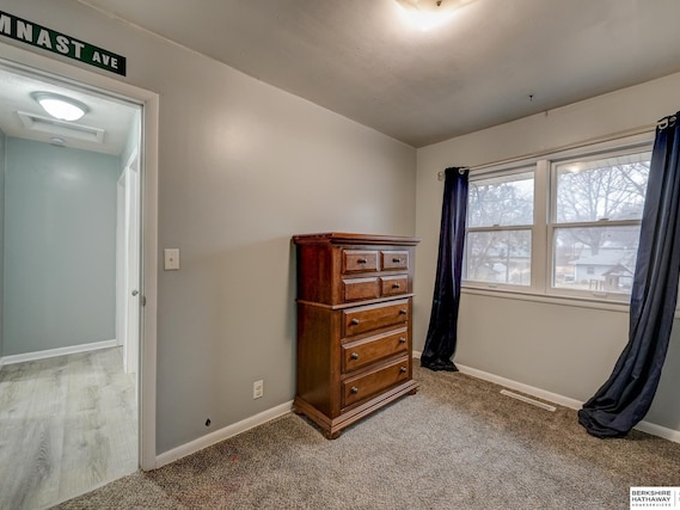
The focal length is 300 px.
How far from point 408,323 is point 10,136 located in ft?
14.4

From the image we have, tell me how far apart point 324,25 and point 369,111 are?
105 centimetres

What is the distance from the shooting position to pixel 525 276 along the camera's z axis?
108 inches

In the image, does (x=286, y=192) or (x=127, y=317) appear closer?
(x=286, y=192)

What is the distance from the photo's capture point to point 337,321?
6.54ft

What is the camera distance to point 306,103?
7.70 ft

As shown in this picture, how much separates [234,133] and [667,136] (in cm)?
276

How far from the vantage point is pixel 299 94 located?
227 cm

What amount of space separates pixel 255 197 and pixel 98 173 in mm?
2860

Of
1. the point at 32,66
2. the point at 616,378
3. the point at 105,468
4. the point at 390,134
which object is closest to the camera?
the point at 32,66

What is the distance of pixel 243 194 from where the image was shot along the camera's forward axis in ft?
6.58

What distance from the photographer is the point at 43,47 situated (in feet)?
4.36

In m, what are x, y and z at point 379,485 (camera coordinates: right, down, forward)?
(0.20, 1.19, 1.56)

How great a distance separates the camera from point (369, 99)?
2353mm

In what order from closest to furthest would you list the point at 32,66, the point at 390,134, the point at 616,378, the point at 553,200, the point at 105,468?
the point at 32,66, the point at 105,468, the point at 616,378, the point at 553,200, the point at 390,134

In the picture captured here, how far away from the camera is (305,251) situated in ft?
7.27

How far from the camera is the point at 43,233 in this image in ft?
10.8

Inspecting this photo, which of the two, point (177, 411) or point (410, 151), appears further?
point (410, 151)

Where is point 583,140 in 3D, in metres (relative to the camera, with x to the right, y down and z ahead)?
(1.84, -0.87, 2.33)

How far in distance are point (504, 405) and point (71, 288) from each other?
462 centimetres

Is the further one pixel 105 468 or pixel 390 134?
pixel 390 134

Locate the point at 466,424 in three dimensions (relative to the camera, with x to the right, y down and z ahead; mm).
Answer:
(884, 1188, 2141)

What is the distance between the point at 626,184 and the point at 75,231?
533 cm
